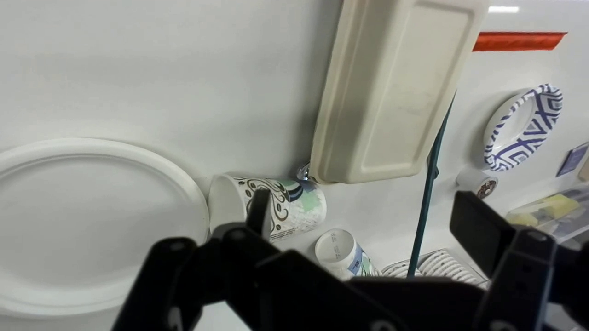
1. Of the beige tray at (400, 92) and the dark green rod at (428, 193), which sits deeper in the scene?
the dark green rod
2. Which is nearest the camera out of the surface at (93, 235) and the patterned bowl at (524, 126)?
the surface at (93, 235)
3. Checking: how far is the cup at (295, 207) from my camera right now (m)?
0.356 metres
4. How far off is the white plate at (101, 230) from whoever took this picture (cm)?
33.9 centimetres
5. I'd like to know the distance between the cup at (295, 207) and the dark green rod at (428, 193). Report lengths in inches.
6.4 inches
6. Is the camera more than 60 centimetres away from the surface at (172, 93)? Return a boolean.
false
